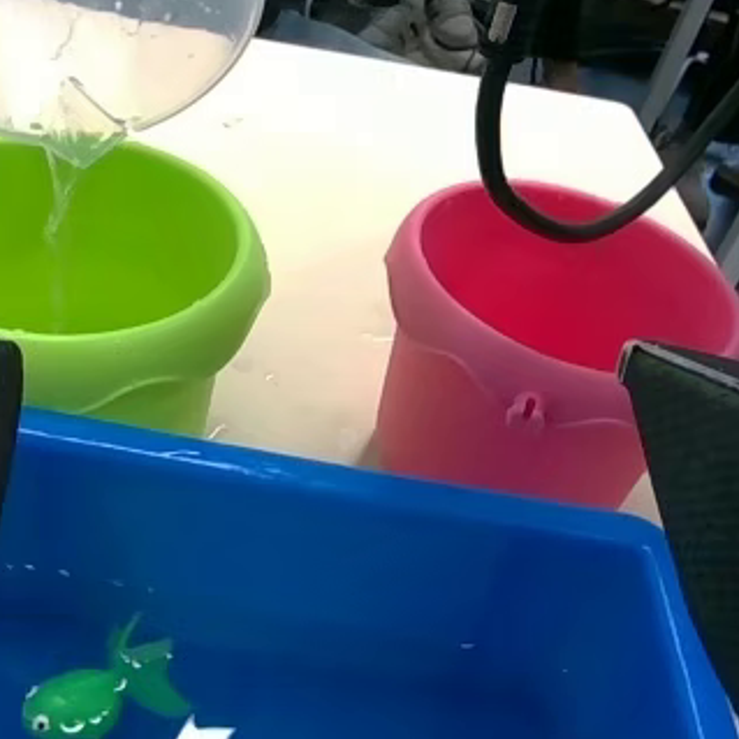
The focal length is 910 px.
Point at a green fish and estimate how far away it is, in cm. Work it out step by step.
Pixel: (79, 705)
Edges: (23, 706), (168, 663)
Size in pixels = sqrt((168 - 23)^2 + (706 - 663)^2) = 151 px
True size ≈ 3.8 cm
Distance from the camera = focal length * true size / size in pixels = 910 * 3.8 / 151 = 22.9 cm
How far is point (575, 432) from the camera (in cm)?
24.3
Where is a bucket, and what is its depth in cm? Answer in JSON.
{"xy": [501, 397], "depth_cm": 24.4}
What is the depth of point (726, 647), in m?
0.077
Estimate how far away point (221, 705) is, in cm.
23.1
